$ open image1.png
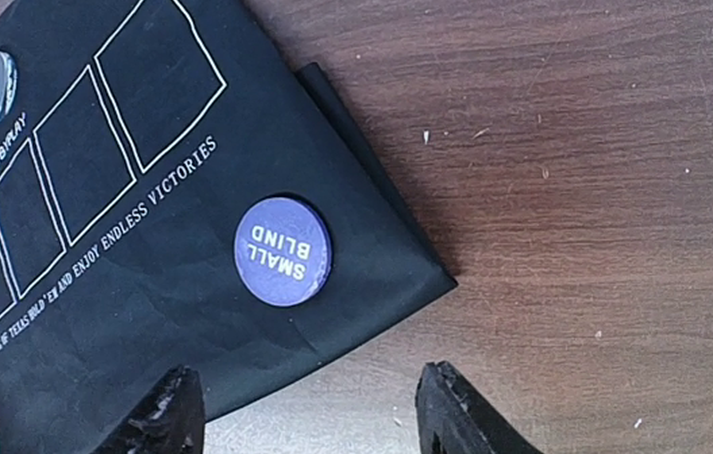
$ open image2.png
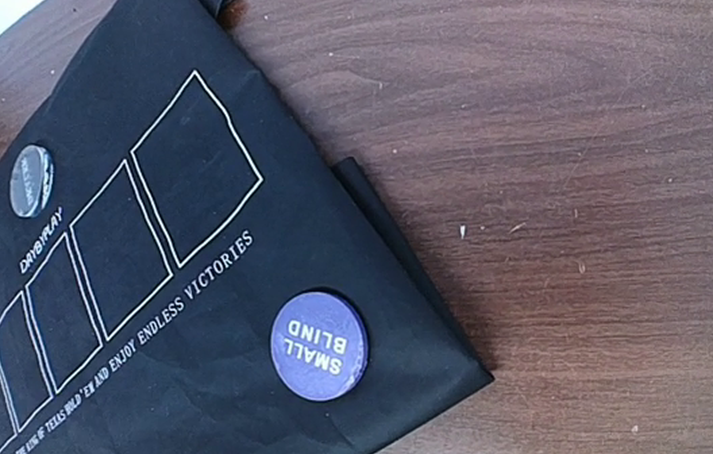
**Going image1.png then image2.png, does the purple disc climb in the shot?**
no

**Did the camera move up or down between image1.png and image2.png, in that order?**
up

